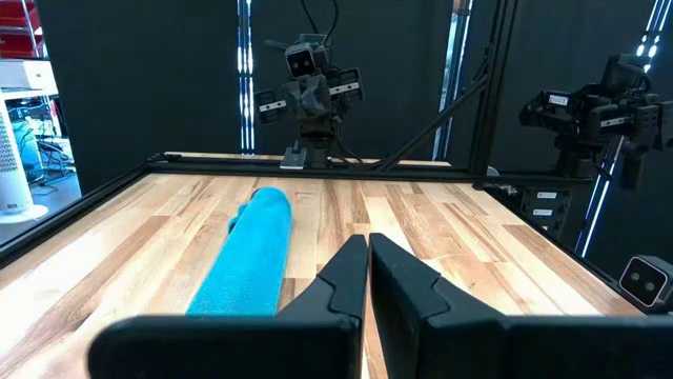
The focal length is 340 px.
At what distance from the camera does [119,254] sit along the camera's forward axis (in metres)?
0.433

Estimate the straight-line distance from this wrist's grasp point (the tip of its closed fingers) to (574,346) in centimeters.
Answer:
7.5

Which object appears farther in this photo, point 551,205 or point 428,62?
point 428,62

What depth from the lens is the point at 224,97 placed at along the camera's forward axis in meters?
1.188

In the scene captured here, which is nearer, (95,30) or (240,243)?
(240,243)

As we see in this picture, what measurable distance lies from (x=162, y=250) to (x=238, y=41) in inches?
35.45

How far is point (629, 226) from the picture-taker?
1.485 metres

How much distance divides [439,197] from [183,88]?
966 millimetres

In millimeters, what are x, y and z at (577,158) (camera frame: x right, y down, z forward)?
(532, -77, 752)

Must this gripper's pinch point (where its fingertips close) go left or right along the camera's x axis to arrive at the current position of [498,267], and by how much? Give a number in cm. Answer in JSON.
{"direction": "right", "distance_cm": 19.8}

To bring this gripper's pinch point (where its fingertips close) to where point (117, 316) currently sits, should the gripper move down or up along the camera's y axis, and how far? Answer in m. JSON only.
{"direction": "down", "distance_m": 0.101}

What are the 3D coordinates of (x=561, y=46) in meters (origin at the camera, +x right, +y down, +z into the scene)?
(0.769, -0.506, 1.169)

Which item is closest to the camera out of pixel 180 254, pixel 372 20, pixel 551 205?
pixel 180 254

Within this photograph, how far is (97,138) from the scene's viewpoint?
1233mm

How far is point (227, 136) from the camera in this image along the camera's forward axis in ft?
4.056

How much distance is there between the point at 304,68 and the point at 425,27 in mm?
727

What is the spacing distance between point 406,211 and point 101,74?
1.175 m

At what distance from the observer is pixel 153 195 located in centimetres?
63.5

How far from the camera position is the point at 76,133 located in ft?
4.026

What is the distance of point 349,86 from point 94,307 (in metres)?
0.457

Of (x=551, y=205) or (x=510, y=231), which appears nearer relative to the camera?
(x=510, y=231)

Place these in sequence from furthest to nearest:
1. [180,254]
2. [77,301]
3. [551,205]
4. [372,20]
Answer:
[372,20], [551,205], [180,254], [77,301]

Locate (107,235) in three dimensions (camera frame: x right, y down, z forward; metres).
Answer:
(-0.329, 0.060, 0.480)

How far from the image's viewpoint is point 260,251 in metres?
0.383

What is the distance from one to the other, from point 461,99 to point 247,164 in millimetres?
514

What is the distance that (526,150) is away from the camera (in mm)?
1274

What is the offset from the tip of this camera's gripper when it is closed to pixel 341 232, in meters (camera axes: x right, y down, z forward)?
(-0.007, 0.040, 0.407)
